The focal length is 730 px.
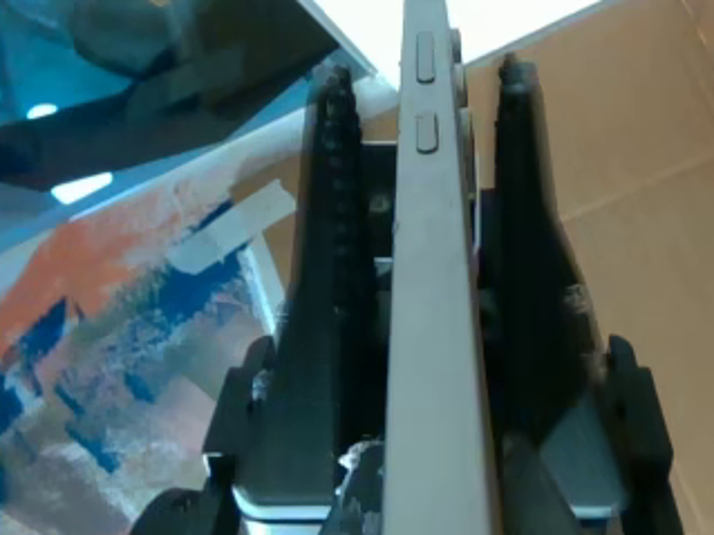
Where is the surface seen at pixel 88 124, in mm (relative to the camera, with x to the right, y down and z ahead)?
(-263, -142, 738)

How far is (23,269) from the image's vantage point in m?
0.79

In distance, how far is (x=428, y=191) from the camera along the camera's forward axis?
10.5 cm

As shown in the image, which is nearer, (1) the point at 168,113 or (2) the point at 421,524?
(2) the point at 421,524

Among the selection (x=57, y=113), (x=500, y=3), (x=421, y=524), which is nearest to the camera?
(x=421, y=524)

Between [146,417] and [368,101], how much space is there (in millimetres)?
419

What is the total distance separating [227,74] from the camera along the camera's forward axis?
0.75 m

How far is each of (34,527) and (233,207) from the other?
0.36 meters

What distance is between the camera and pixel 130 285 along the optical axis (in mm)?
763

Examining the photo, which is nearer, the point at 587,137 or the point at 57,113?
the point at 57,113

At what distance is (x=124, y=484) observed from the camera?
28.27 inches

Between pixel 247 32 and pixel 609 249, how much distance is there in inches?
18.00

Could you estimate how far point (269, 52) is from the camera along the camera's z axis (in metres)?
0.74

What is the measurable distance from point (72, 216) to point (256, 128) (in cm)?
21.9

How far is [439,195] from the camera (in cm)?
10.3

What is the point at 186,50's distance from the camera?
0.69 metres

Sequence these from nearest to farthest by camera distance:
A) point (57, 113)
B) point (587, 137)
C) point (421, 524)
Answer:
point (421, 524), point (57, 113), point (587, 137)

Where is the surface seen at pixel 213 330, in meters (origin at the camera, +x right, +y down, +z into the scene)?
(-0.136, 0.060, 0.724)

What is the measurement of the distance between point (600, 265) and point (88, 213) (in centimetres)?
56.2

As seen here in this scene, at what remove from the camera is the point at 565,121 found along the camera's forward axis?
0.83 metres

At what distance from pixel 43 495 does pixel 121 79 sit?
1.336ft

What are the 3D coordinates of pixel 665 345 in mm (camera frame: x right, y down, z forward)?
(344, 87, 783)
